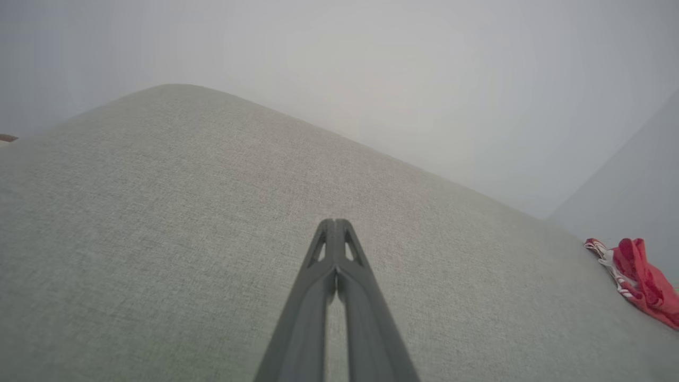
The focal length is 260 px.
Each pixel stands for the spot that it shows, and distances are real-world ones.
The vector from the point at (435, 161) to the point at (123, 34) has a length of 80 cm.
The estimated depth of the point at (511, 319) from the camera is 25 cm.
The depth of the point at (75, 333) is 14 cm.
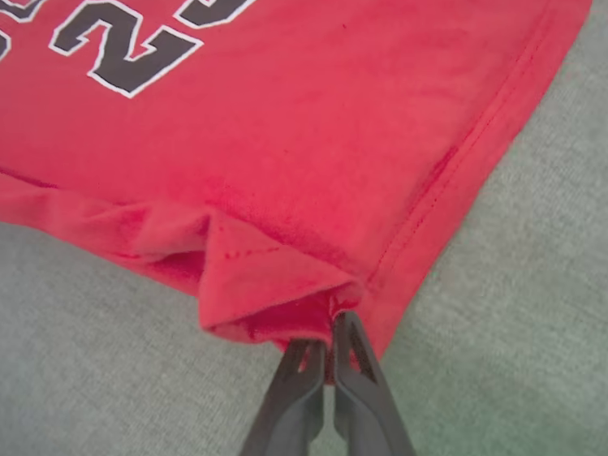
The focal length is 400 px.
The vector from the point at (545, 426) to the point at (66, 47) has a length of 25 cm.
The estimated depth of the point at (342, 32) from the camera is 17 cm.
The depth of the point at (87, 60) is 19 cm.
